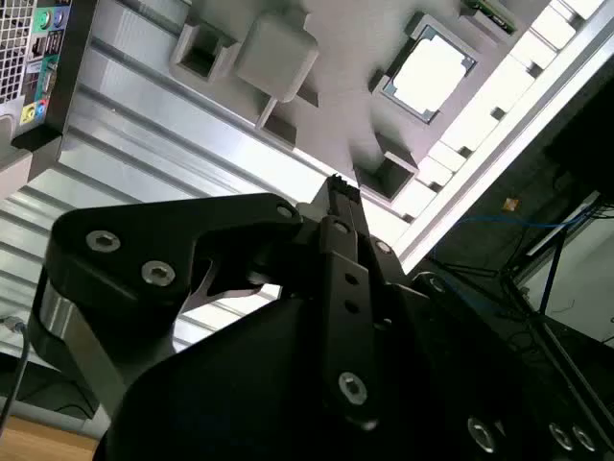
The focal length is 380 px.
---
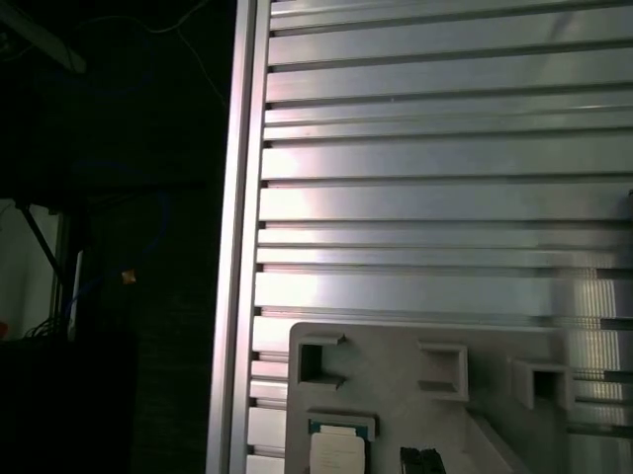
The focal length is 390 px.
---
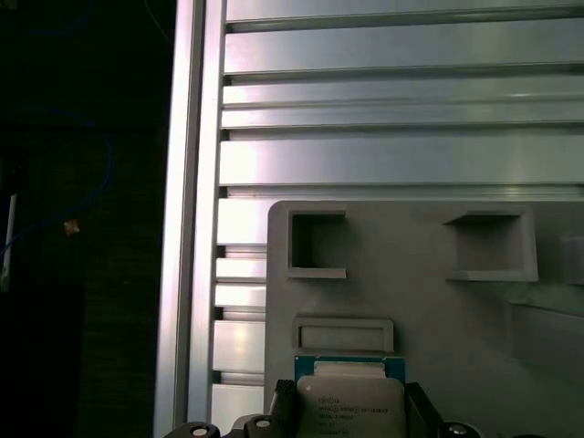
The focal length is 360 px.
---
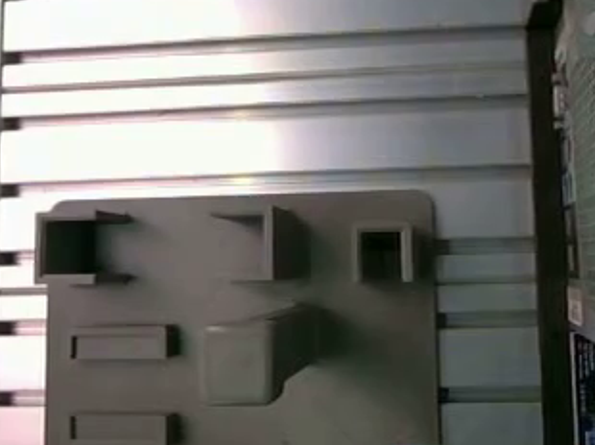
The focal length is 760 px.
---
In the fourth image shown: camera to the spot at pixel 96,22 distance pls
459 millimeters
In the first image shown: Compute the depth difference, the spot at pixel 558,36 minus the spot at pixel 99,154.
-52 millimeters
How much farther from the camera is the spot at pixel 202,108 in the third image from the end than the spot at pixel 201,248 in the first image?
1151 millimeters
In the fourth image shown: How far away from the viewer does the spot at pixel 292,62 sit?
432 millimeters
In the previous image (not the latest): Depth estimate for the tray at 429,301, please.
213 millimeters
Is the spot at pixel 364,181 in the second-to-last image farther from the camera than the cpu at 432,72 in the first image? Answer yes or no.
no
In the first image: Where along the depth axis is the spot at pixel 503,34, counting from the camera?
255 millimeters
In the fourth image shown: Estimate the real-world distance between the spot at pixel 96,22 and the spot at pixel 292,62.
122 millimeters
